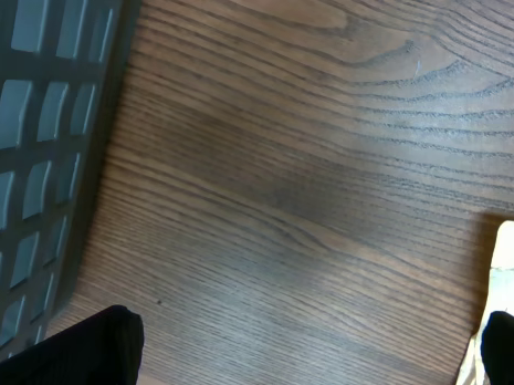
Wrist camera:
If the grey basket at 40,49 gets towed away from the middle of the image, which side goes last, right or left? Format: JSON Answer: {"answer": "right"}
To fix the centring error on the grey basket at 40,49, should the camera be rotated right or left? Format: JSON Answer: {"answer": "left"}
